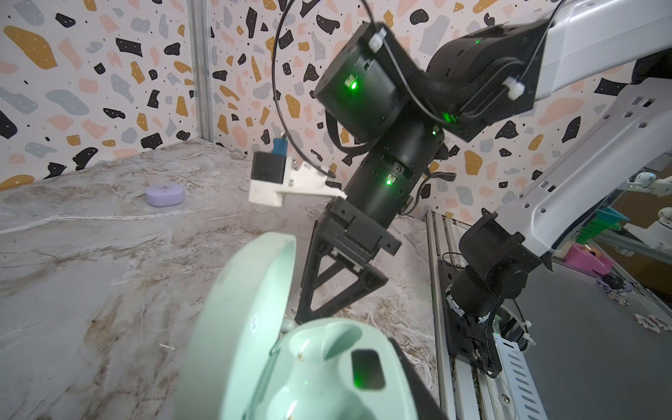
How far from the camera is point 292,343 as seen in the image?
0.243 feet

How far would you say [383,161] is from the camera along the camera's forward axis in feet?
0.695

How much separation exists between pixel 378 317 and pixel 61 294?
39.9cm

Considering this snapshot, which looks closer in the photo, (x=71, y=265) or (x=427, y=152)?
(x=427, y=152)

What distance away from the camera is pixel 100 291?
286mm

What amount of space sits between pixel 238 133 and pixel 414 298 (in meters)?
0.683

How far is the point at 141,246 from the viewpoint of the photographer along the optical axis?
35.4 centimetres

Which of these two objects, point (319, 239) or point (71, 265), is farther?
point (71, 265)

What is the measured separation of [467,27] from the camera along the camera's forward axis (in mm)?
496

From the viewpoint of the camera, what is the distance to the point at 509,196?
610mm

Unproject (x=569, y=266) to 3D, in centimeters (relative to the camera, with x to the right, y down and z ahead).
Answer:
(62.3, 10.8, 61.3)

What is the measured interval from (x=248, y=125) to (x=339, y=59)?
0.632 m

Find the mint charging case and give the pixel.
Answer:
(327, 363)

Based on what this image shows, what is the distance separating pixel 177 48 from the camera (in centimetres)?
60.2

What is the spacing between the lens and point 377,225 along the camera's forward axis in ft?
0.611

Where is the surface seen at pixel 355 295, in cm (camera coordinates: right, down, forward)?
(1.9, 5.5, 18.8)

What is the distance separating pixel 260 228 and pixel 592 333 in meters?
0.644

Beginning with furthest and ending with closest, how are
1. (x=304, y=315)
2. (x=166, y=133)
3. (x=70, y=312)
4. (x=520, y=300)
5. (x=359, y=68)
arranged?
(x=166, y=133), (x=520, y=300), (x=70, y=312), (x=304, y=315), (x=359, y=68)
